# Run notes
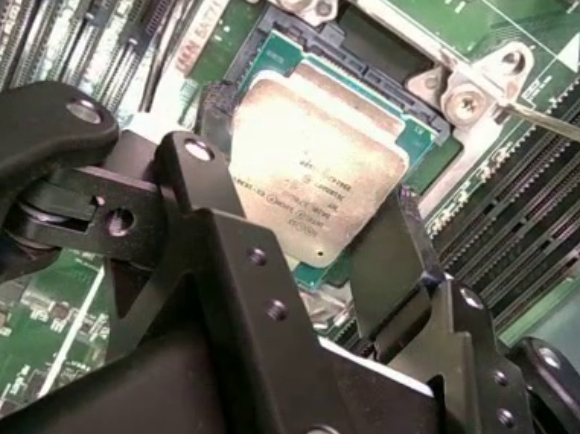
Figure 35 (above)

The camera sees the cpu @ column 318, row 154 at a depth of 14 cm.
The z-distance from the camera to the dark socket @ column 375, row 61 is 14 cm.
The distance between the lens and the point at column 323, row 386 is 7 cm.
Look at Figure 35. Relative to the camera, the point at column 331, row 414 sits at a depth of 7 cm.
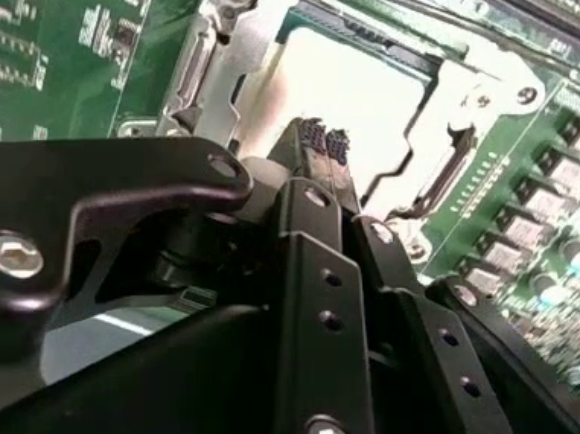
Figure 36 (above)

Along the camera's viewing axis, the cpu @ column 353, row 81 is 16 cm out.
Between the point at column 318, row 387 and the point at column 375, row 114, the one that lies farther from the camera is the point at column 375, row 114.
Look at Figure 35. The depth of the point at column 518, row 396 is 10 cm.
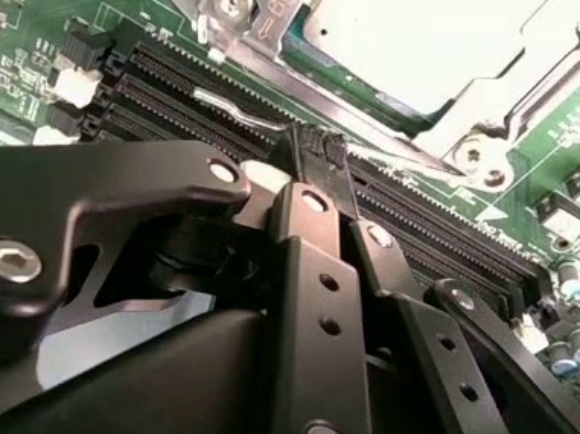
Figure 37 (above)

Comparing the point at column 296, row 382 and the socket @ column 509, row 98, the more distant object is the socket @ column 509, row 98.
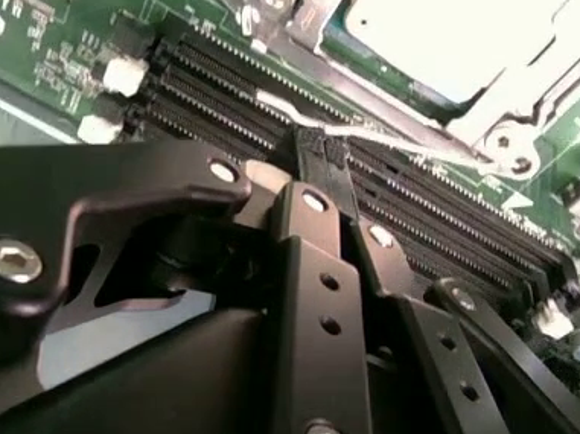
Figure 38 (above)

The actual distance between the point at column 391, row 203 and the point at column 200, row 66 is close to 7 cm.
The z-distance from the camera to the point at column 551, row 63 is 15 cm.
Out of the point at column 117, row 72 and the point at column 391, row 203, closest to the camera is the point at column 117, row 72.
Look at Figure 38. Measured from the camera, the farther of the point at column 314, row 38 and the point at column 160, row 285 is the point at column 314, row 38.
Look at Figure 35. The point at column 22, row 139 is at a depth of 9 cm.
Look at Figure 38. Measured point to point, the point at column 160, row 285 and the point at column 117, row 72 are 7 cm apart.
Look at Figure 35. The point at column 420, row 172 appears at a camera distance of 16 cm.
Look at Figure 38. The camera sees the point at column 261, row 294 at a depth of 11 cm.
